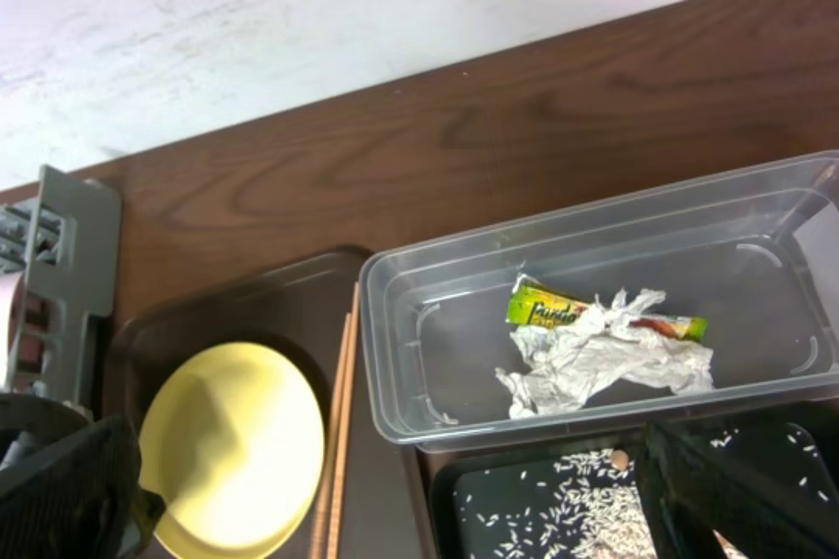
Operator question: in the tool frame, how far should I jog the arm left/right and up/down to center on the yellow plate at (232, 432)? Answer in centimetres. 13.6 centimetres left, 24.5 centimetres down
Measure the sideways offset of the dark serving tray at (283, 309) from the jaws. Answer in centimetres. 9.6 centimetres left
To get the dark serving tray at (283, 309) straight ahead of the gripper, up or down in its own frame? down
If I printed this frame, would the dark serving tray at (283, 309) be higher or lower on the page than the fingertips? higher
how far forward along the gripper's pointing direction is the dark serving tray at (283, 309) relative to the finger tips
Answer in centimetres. 35.6 centimetres
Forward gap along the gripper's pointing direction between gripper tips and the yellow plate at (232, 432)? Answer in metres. 0.283 metres
